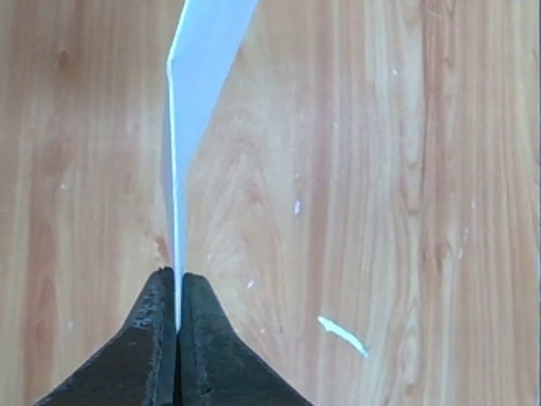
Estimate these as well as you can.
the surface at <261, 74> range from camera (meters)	0.370
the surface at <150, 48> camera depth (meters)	0.359
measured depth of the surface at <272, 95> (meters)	0.372
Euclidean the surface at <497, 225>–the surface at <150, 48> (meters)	0.209
